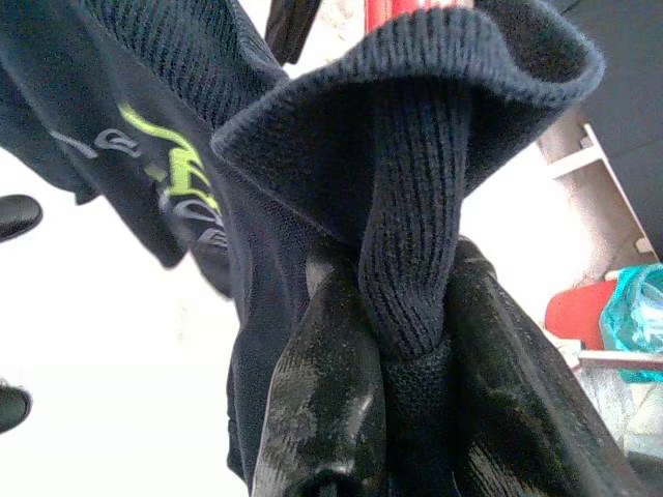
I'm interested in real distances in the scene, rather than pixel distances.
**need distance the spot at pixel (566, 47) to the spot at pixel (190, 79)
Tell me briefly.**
Approximately 2.7 inches.

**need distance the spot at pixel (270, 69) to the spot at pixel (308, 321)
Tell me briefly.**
Approximately 2.0 inches.

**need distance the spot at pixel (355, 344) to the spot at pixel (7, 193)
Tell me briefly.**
Approximately 29.4 inches.

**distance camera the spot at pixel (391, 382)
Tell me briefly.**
2.5 inches, roughly.

